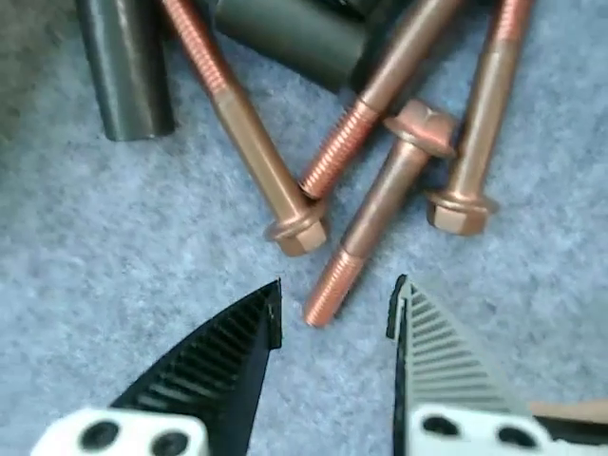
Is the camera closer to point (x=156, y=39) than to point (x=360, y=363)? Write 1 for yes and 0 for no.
1

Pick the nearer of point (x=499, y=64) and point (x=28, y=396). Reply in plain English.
Of the two, point (x=499, y=64) and point (x=28, y=396), the one nearest the camera is point (x=499, y=64).

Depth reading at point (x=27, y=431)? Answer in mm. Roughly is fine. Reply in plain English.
In this image, the depth of point (x=27, y=431) is roughly 166 mm.

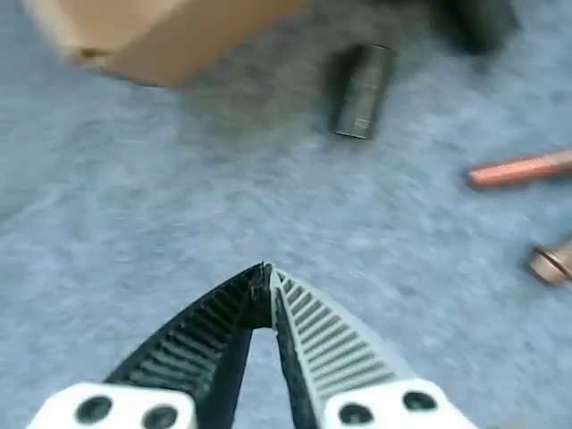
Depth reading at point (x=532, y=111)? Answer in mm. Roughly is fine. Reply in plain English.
In this image, the depth of point (x=532, y=111) is roughly 152 mm.

